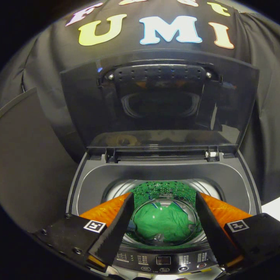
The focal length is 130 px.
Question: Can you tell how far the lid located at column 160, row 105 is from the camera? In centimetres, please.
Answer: Somewhere near 21.4 centimetres.

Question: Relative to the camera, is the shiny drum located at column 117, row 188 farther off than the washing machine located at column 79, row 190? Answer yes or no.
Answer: yes

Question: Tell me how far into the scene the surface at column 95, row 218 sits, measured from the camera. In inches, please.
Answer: About 3.3 inches from the camera.

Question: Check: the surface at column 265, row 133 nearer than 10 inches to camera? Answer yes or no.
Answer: no

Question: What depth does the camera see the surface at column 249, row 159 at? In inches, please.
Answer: Depth: 26.5 inches.

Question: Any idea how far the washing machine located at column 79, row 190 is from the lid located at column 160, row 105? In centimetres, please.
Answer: Close to 25.1 centimetres.

